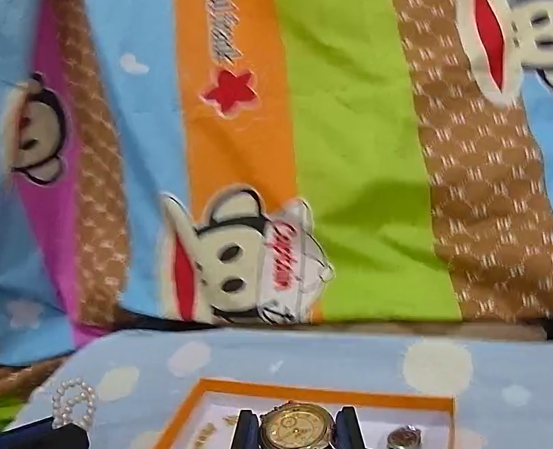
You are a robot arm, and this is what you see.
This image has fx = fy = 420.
pixel 24,110 camera depth: 54.9 cm
d(pixel 173,191, pixel 221,178): 5.9 cm
sensor-to-pixel 117,49 distance: 51.6 cm
pixel 473,362 depth: 31.8 cm
